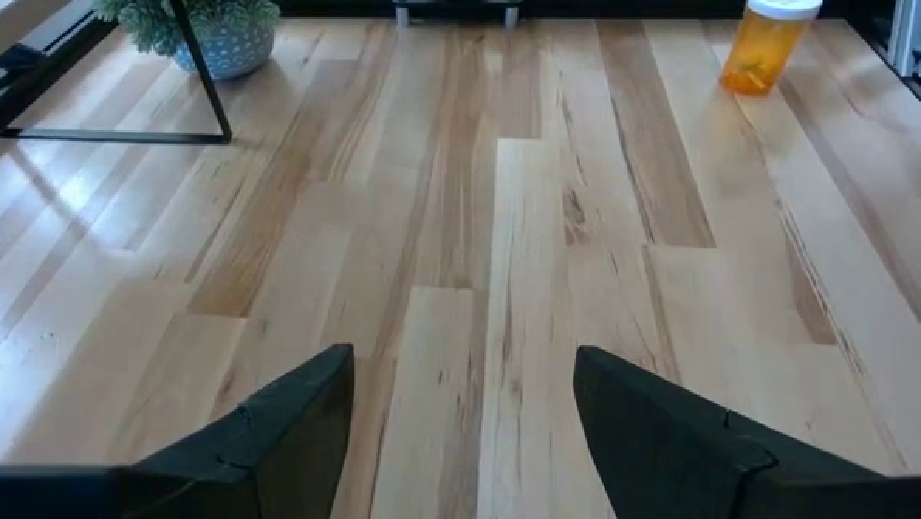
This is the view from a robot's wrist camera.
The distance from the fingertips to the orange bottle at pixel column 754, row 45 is 41.0 cm.
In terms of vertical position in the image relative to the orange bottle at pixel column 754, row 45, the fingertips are further down.
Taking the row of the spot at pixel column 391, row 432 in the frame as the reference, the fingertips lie above it.
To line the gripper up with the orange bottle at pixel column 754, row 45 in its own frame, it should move 23.7 cm right and 9.7 cm up.
